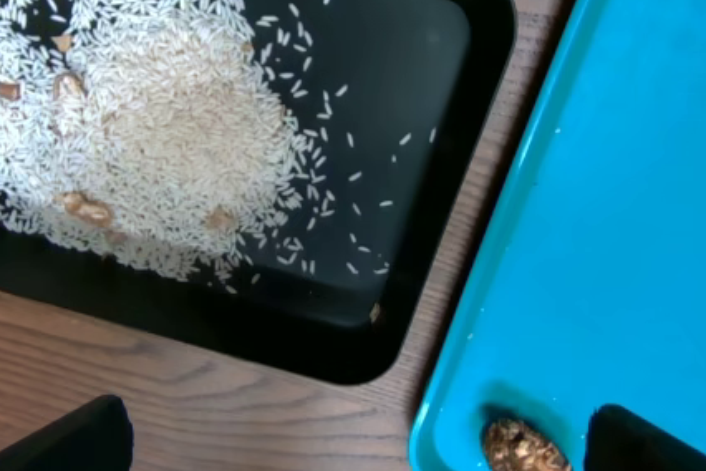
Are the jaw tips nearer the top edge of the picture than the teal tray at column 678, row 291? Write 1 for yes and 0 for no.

0

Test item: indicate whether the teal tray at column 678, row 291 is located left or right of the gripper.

right

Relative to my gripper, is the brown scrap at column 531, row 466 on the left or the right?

right

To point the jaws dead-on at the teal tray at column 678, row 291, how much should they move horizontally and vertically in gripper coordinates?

right by 16.2 centimetres, down by 7.3 centimetres

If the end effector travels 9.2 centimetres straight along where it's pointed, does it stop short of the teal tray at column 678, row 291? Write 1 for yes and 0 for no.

1

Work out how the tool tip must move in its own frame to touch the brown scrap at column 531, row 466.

right by 8.9 centimetres, down by 15.8 centimetres, forward by 12.6 centimetres

